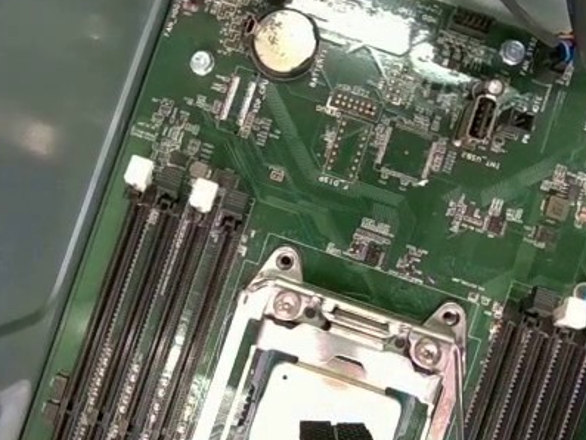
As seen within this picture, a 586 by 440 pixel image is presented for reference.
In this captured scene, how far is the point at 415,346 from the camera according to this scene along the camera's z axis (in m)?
0.182

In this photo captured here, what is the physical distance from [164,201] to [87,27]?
0.054m

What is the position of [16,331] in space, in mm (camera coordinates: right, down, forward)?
(-78, 31, 164)

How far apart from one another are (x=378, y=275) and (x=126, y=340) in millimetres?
83

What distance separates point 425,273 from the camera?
18.8 centimetres

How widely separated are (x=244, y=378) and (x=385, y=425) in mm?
46

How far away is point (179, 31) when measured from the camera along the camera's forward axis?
0.189m

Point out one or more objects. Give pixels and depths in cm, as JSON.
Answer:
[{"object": "single cpu", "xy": [328, 397], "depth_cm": 18.1}]

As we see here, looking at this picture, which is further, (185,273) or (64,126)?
(185,273)

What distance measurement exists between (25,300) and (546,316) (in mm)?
151

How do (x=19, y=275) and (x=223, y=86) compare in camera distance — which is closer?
(x=19, y=275)

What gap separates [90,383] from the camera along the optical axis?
18.8 cm

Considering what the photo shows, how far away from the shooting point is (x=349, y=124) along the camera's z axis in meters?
0.188

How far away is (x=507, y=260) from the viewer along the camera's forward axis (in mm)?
188

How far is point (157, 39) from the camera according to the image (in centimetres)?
19.1

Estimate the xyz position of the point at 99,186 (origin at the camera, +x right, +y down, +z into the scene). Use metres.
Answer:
(-0.062, -0.011, 0.185)

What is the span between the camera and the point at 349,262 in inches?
7.43
